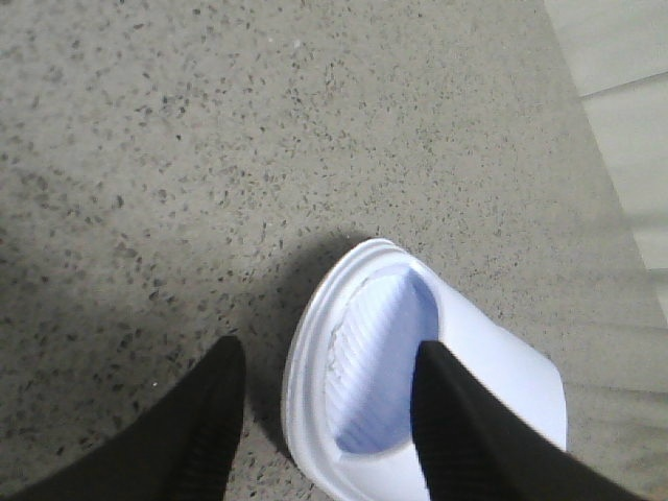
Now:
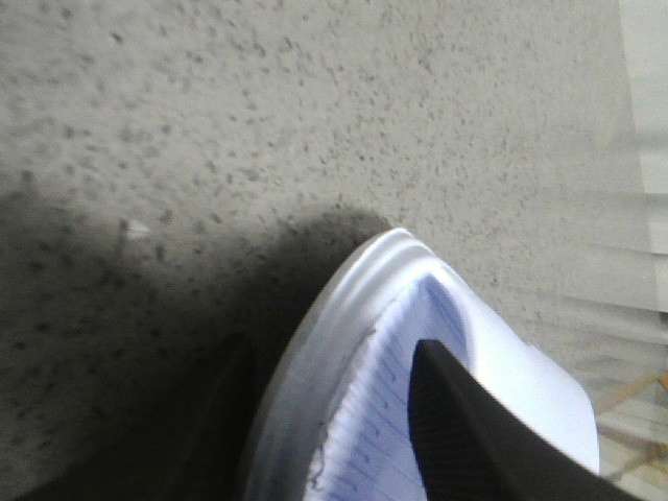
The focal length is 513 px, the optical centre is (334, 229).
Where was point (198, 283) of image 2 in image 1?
[299, 267]
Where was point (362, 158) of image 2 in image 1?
[391, 206]
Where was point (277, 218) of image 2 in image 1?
[341, 236]
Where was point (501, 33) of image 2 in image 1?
[480, 133]
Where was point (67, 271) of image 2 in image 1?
[239, 245]
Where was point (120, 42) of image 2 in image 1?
[264, 131]
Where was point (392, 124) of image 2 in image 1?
[409, 187]
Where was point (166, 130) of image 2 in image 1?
[283, 177]
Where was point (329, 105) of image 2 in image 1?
[368, 171]
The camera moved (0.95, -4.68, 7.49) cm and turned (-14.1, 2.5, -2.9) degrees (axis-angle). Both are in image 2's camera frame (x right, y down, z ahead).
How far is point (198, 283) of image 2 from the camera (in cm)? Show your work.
Match in image 1: (299, 267)
Lens distortion: small
Corrected for the turn = (299, 267) rotated by (14.1, -2.5, 2.9) degrees = (277, 137)
Parallax in y = 137 - 283 = -146 px
Pixels from centre = 137 - 229 = -92 px
Depth = (focal length * move down - pixels from centre * move ahead) / parallax = (513 * (-4.68) - (-92) * 7.49) / (-146) = (-2400.84 - (-689.08)) / (-146) = -1711.76 / (-146) = 11.7 cm
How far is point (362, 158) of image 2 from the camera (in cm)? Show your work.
Match in image 1: (391, 206)
Lens distortion: small
Corrected for the turn = (391, 206) rotated by (14.1, -2.5, 2.9) degrees = (375, 78)
Parallax in y = 78 - 158 = -80 px
Pixels from centre = 78 - 229 = -151 px
Depth = (focal length * move down - pixels from centre * move ahead) / parallax = (513 * (-4.68) - (-151) * 7.49) / (-80) = (-2400.84 - (-1130.99)) / (-80) = -1269.85 / (-80) = 15.9 cm
